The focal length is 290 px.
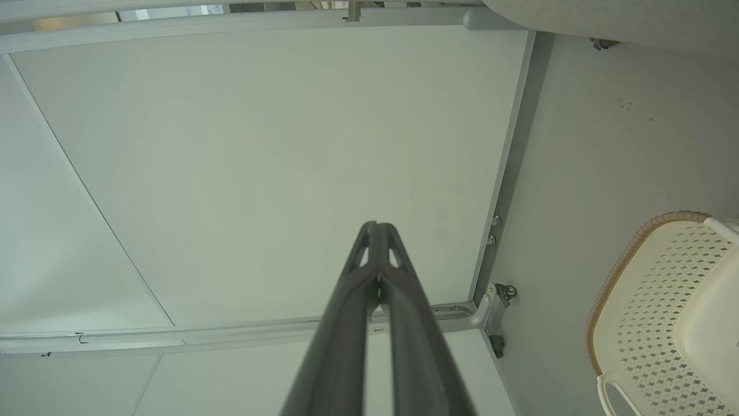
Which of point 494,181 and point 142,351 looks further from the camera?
point 142,351

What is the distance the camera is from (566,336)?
70.5 centimetres

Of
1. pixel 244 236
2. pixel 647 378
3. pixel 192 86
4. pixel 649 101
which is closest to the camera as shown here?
pixel 647 378

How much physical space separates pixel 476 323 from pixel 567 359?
0.325 meters

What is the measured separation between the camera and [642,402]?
1.237 feet

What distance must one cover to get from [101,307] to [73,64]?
85.4 centimetres

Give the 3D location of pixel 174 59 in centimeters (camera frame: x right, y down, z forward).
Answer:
(-44.0, -33.2, 62.6)

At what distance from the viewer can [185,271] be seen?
3.110 ft

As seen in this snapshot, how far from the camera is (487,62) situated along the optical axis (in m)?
0.676

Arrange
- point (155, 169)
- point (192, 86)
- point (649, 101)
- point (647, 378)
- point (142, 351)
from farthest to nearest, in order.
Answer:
point (142, 351)
point (155, 169)
point (192, 86)
point (649, 101)
point (647, 378)

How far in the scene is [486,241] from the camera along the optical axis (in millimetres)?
977

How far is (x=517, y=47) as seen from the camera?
662 mm

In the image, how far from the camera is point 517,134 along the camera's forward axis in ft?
2.646

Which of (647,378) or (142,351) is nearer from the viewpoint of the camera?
(647,378)

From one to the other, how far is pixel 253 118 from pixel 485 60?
58.3cm

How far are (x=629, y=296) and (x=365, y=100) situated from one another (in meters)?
0.633

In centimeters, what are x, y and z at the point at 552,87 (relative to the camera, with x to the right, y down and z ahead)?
(45.0, -29.2, 68.8)

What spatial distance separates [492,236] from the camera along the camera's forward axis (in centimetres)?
103.8

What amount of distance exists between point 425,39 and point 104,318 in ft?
4.735

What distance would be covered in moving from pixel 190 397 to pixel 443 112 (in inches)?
45.57

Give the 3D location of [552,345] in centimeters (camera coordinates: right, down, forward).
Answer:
(49.8, 37.8, 75.7)

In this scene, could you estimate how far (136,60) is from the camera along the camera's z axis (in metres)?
0.620

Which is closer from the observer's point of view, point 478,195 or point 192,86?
point 192,86
